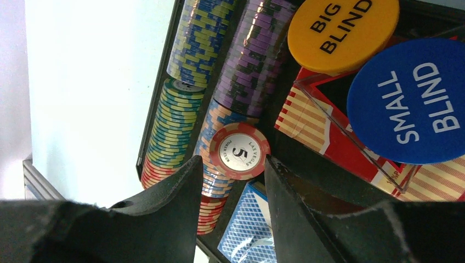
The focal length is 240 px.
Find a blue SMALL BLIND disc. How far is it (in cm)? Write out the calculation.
Pixel: (408, 98)
Edges: (405, 41), (405, 163)
Span in pixels = 163 - 41 = 122 px
True span ≈ 4.8 cm
Depth = focal length * true span / span in pixels = 240 * 4.8 / 122 = 9.4 cm
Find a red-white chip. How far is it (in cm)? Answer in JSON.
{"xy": [239, 152], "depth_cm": 14.4}
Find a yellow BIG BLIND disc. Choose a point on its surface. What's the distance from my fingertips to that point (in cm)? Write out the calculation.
Where the fingertips would meet: pixel (233, 159), depth ≈ 14.9 cm
Yellow BIG BLIND disc: pixel (342, 33), depth ≈ 10.6 cm
Ahead = object depth - fingertip depth = 10.6 - 14.9 = -4.3 cm
Right of the fingertips ≈ 5.0 cm
Down from the fingertips ≈ -6.2 cm
Total distance = sqrt(ahead^2 + right^2 + down^2) = sqrt((-4.3)^2 + 5.0^2 + (-6.2)^2) = 9.1 cm
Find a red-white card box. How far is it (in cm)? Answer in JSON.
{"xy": [312, 126], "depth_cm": 12.7}
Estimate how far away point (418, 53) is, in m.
0.088
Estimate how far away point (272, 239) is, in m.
0.148
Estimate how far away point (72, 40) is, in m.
0.398
